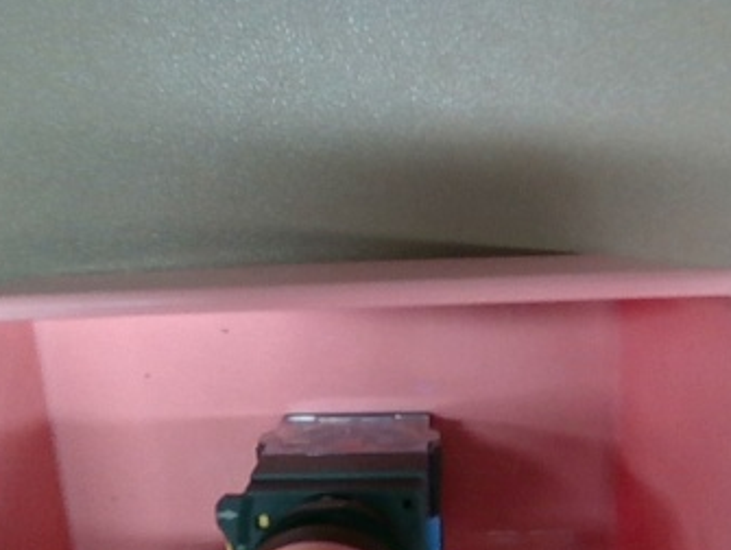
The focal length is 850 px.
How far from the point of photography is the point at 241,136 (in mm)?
182

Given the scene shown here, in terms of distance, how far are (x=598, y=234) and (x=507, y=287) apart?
0.240ft

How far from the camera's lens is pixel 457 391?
185 mm

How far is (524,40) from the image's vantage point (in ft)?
0.573

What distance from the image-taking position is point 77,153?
18.5 centimetres

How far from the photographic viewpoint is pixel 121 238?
187 mm

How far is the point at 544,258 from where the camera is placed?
175mm

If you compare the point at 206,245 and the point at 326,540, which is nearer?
the point at 326,540

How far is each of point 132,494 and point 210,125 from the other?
8.4cm

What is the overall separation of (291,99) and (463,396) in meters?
0.072

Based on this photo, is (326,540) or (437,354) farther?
(437,354)

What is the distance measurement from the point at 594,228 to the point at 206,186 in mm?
82

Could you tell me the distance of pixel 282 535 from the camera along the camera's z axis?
0.425 feet

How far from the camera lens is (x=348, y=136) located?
18.0 centimetres

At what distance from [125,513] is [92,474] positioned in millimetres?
12

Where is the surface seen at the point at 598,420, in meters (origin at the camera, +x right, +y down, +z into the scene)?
(0.053, 0.033, 0.184)

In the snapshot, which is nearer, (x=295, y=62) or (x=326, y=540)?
(x=326, y=540)

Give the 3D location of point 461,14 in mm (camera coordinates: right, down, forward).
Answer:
(20, -52, 175)

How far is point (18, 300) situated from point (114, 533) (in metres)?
0.095

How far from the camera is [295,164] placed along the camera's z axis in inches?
7.17

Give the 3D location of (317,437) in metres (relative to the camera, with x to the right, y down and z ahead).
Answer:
(-0.010, 0.033, 0.173)
